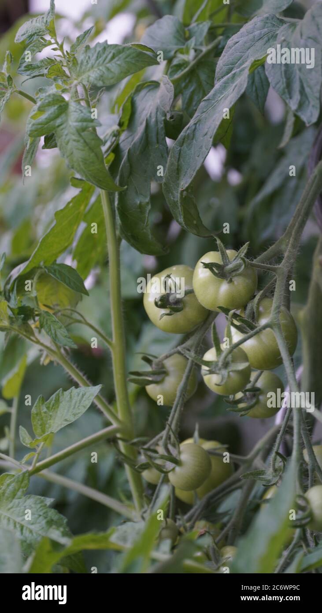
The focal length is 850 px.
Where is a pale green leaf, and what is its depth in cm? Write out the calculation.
Position in the image: (72, 137)
Opposite edges: (42, 99), (115, 190)
Size in pixels = sqrt((115 - 42)**2 + (190 - 99)**2) = 117 px
Physical size ~ 5.2 cm
Depth = focal length * physical size / size in pixels = 850 * 5.2 / 117 = 37.8 cm
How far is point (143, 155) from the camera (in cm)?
43.8
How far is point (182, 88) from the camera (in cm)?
48.3
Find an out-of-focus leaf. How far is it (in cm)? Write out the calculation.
Position in the image: (143, 162)
Opposite edges: (135, 247), (152, 81)
Size in pixels = sqrt((152 - 135)**2 + (247 - 81)**2) = 167 px
Physical size ~ 8.6 cm
Depth = focal length * physical size / size in pixels = 850 * 8.6 / 167 = 43.8 cm
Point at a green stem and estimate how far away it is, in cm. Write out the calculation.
Position in the image: (120, 349)
Opposite edges: (105, 192), (137, 508)
Size in pixels = sqrt((137 - 105)**2 + (508 - 192)**2) = 318 px
Physical size ~ 17.4 cm
Depth = focal length * physical size / size in pixels = 850 * 17.4 / 318 = 46.5 cm
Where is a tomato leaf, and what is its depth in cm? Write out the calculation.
Position in the image: (213, 117)
Opposite edges: (172, 213), (259, 18)
Size in pixels = sqrt((259 - 172)**2 + (213 - 18)**2) = 214 px
Physical size ~ 10.0 cm
Depth = focal length * physical size / size in pixels = 850 * 10.0 / 214 = 39.7 cm
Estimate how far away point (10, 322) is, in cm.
43.9
